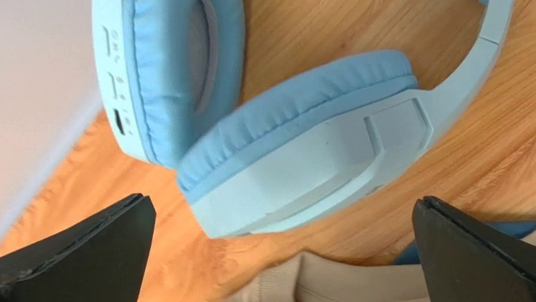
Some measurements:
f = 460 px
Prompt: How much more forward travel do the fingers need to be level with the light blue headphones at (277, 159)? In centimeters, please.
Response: 1.5 cm

